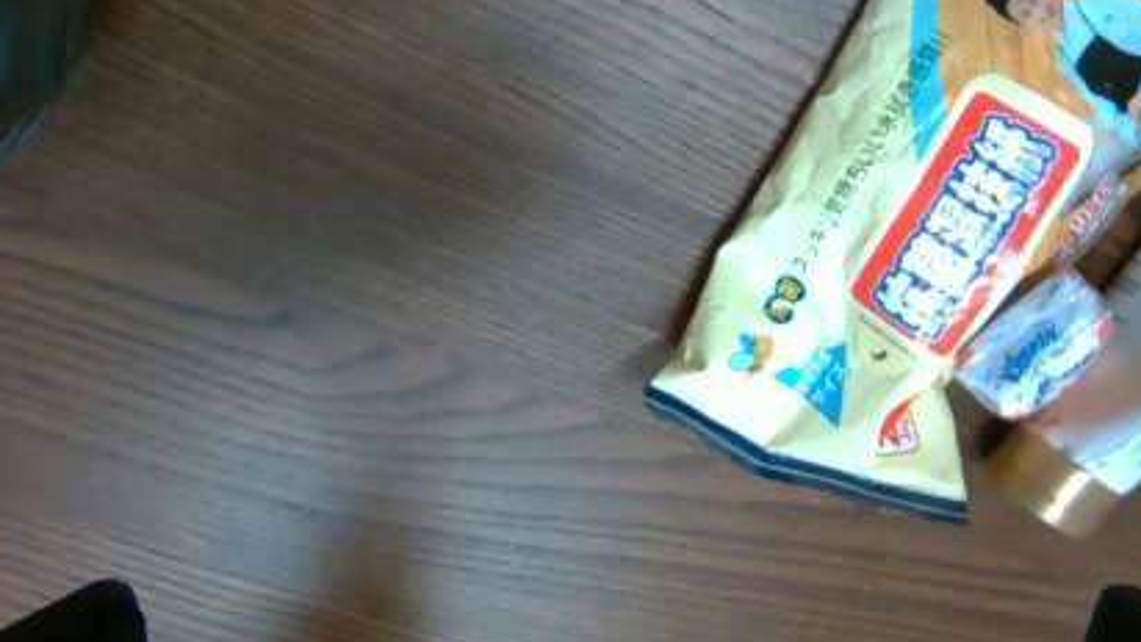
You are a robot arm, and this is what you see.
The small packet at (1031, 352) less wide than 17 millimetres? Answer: No.
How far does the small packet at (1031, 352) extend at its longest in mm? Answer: 59
